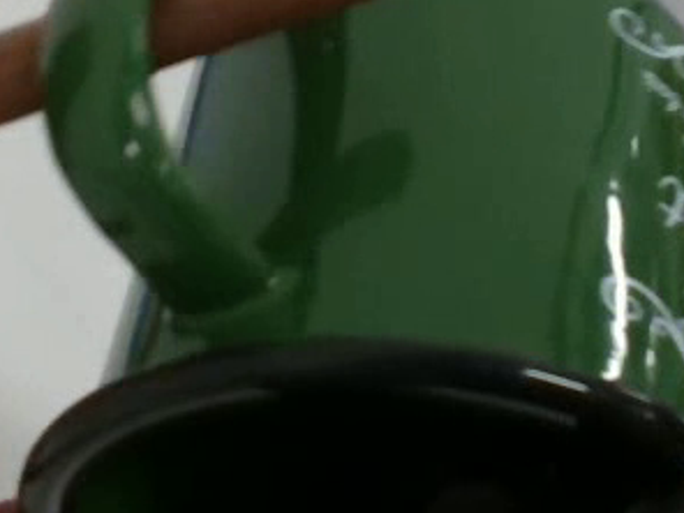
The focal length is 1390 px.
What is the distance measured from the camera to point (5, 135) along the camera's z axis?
50.6cm

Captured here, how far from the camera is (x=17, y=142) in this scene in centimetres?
50.5

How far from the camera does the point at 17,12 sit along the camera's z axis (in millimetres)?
543

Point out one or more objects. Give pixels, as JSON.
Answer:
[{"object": "green mug", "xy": [504, 155]}]

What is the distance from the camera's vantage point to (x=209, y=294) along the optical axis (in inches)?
5.48

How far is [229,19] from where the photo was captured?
147 mm

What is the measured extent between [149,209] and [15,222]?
364mm

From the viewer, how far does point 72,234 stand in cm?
48.7

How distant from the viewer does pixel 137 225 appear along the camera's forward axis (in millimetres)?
133

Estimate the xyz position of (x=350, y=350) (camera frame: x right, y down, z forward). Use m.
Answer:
(0.001, 0.009, 0.130)

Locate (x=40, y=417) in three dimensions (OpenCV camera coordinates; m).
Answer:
(-0.092, 0.049, 0.443)

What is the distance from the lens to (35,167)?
1.640 ft
